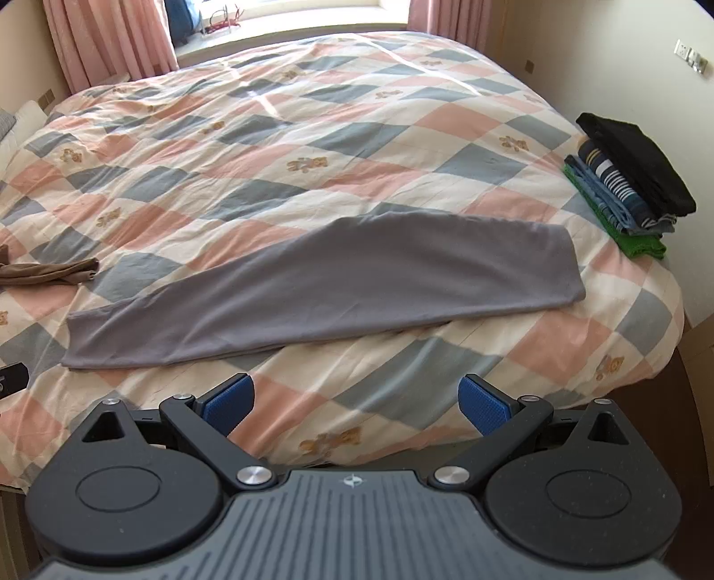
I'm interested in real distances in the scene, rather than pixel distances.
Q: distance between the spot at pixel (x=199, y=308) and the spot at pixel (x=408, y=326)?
30.5 cm.
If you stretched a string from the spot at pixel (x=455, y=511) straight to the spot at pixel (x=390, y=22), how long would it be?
234.8 cm.
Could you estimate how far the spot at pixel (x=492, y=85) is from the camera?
84.0 cm.
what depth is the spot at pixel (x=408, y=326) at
44.2 cm.
